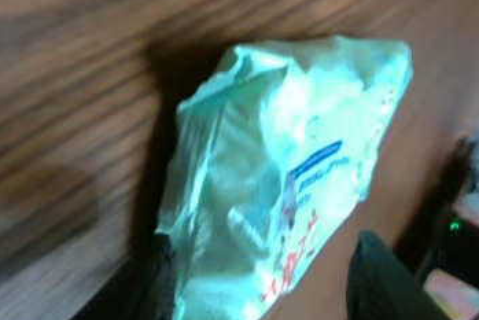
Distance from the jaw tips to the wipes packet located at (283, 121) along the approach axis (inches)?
0.7

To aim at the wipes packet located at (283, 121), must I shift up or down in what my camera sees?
up

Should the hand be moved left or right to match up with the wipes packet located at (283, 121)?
right

